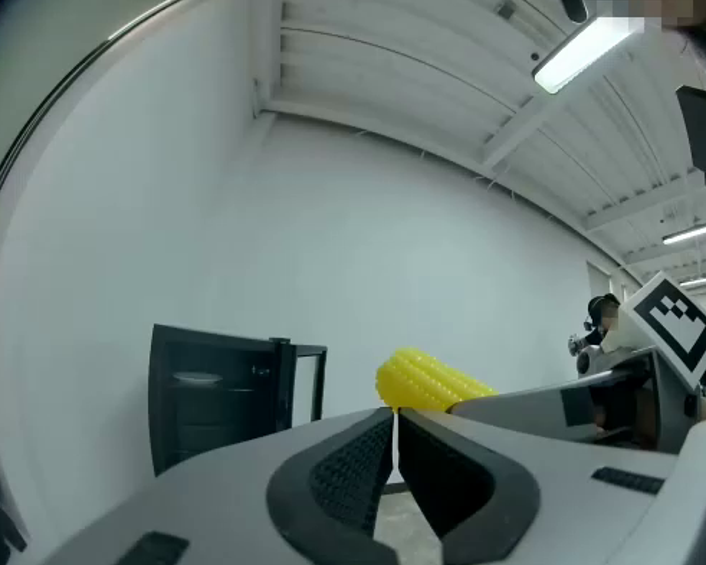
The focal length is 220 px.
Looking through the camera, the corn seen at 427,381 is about 0.127m away.
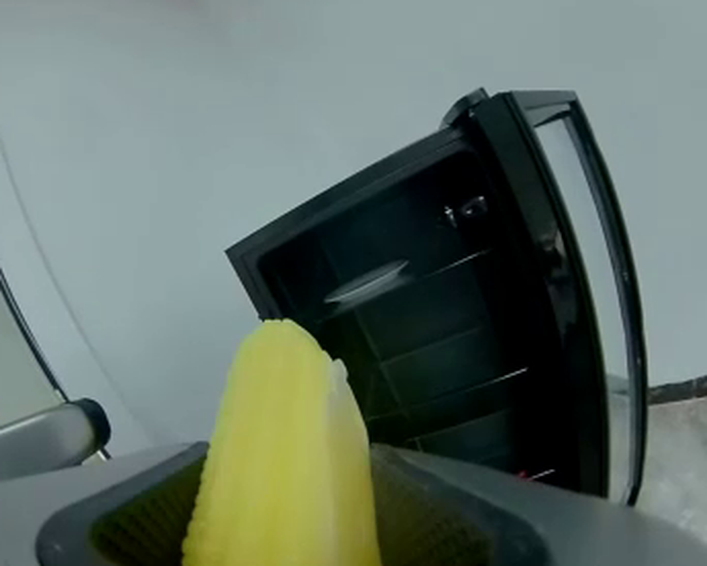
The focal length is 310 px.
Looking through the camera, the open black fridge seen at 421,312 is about 0.713m away.
